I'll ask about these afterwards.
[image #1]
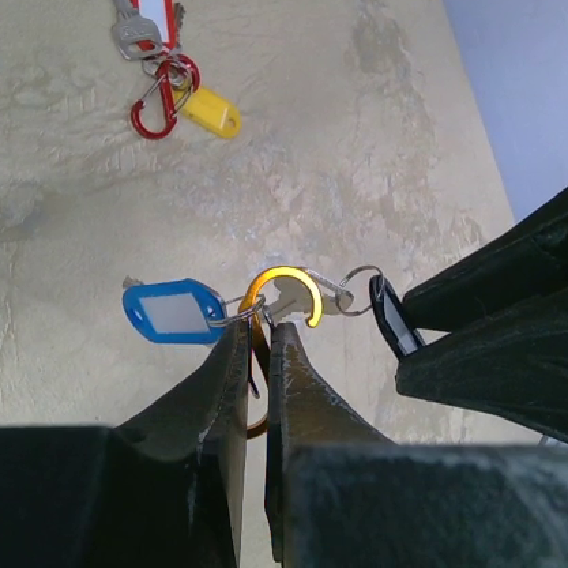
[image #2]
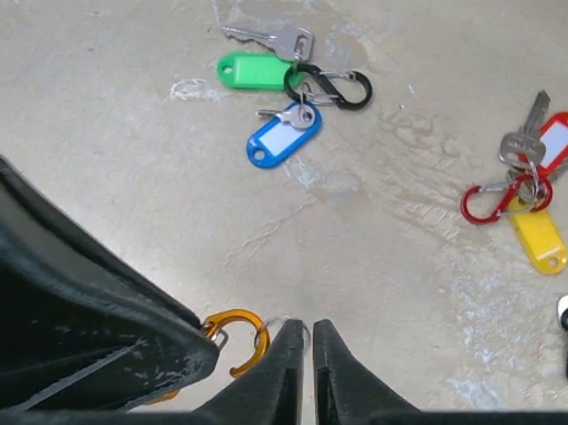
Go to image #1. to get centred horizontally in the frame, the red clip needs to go right.
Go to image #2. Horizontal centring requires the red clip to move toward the left.
